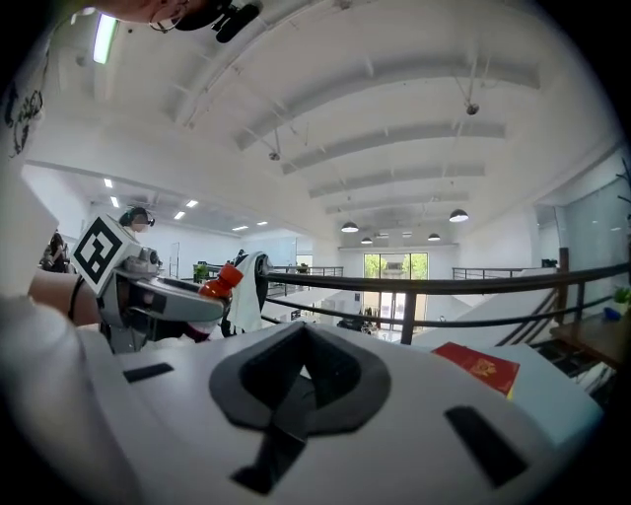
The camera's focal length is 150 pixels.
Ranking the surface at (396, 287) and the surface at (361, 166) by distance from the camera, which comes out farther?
the surface at (361, 166)
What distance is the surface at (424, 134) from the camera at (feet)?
7.3 ft
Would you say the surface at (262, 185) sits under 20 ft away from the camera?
yes
